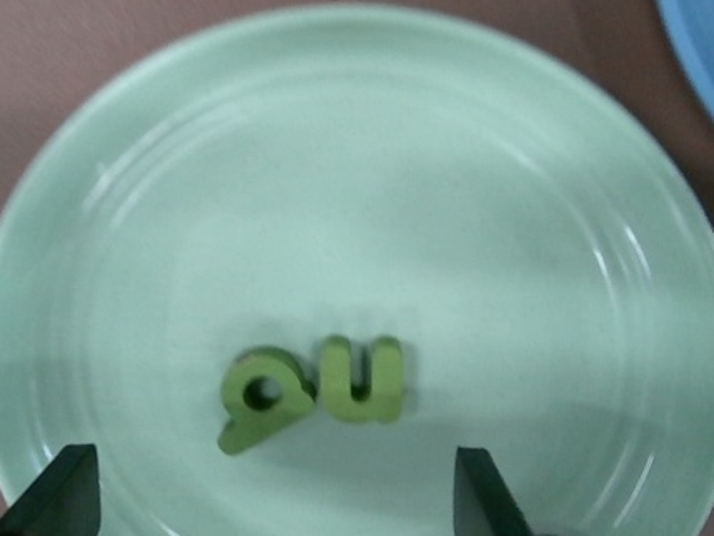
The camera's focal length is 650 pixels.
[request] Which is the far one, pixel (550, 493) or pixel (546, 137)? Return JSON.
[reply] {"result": "pixel (550, 493)"}
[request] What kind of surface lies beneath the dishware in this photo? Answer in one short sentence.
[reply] It is a plain brown surface.
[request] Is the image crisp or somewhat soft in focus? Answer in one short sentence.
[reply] The image is somewhat soft and slightly blurry.
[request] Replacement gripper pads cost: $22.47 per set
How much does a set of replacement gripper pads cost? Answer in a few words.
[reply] $22.47 per set
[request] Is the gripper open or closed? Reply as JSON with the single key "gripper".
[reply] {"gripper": "open"}
